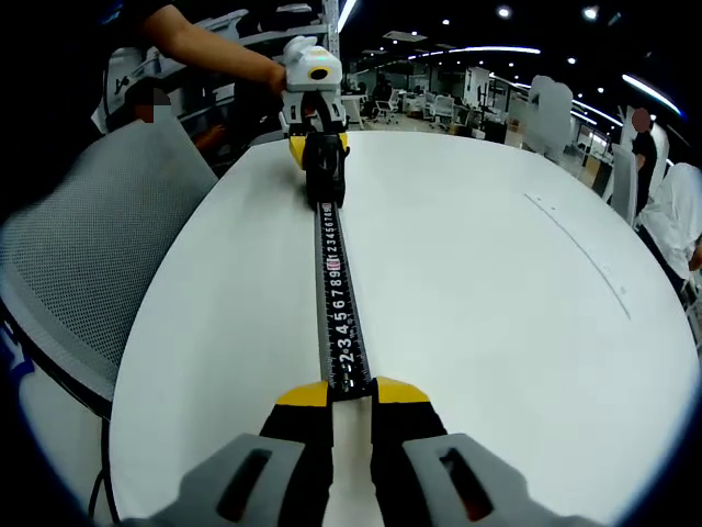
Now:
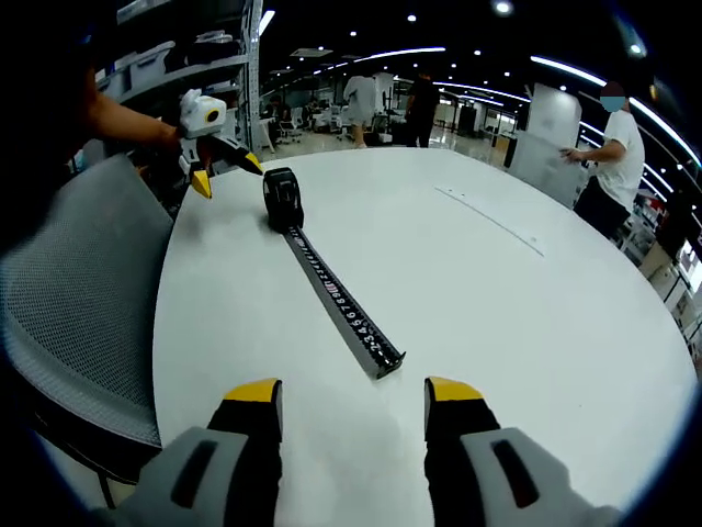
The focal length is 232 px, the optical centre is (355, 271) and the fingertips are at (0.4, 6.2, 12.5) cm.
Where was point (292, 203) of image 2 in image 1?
[330, 173]
